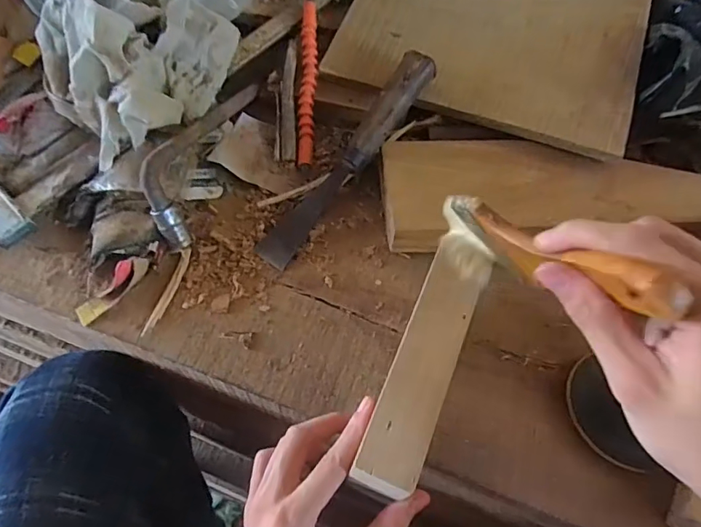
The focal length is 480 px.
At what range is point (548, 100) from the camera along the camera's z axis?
508 millimetres

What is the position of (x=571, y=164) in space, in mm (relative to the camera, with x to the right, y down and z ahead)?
(217, -97, 475)

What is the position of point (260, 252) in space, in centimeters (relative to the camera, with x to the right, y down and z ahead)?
(-8.3, -1.0, 44.6)

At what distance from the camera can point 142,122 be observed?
0.410 metres

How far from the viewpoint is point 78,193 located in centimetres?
45.1

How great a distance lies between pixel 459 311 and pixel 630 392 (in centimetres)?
12.2

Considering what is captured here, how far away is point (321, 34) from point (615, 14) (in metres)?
0.325

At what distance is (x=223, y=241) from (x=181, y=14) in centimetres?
22.6

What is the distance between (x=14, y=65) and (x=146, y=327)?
14.03 inches

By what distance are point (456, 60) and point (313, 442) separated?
0.433 meters

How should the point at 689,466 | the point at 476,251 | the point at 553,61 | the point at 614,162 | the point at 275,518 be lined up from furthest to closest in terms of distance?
the point at 553,61, the point at 614,162, the point at 476,251, the point at 275,518, the point at 689,466

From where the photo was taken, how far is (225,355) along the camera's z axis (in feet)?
1.289

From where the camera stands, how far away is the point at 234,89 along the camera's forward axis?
52.6 cm

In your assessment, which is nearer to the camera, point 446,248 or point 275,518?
point 275,518

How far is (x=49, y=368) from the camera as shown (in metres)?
0.417

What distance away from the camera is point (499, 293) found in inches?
16.35

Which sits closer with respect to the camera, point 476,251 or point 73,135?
point 476,251

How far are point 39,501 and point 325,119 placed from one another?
42.8cm

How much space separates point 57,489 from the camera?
353mm

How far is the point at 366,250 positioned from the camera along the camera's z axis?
1.491ft

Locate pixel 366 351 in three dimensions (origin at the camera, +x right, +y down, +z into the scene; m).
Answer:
(0.013, 0.072, 0.397)

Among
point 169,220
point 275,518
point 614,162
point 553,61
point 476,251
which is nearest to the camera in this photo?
point 275,518

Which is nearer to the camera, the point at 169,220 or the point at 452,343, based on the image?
the point at 452,343
